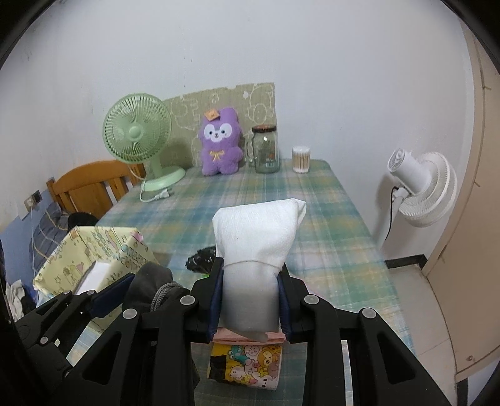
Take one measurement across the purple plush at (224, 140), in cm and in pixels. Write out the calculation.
True span ≈ 11.9 cm
Edges: (201, 143), (239, 139)
Apparent span = √((239 − 201)² + (143 − 139)²) = 38 px
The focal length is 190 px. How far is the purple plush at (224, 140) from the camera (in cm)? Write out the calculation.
Depth = focal length × true span / apparent span = 190 × 11.9 / 38 = 59.5 cm
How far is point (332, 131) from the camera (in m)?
0.58
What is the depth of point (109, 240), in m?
0.26
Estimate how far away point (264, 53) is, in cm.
44.9
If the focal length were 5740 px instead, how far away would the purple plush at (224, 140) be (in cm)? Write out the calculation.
Depth = focal length × true span / apparent span = 5740 × 11.9 / 38 = 1797.5 cm
